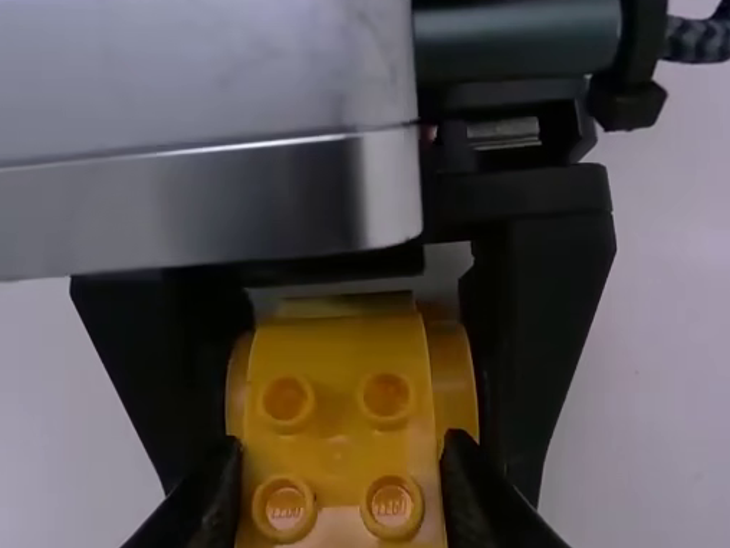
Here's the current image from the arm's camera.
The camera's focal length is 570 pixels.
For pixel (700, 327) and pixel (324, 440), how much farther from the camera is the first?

approximately 2.5 inches

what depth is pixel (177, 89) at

approximately 2.2 inches

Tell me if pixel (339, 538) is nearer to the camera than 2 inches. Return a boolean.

false

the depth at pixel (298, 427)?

approximately 3.6 inches

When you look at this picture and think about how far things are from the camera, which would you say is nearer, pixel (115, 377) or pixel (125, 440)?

pixel (115, 377)

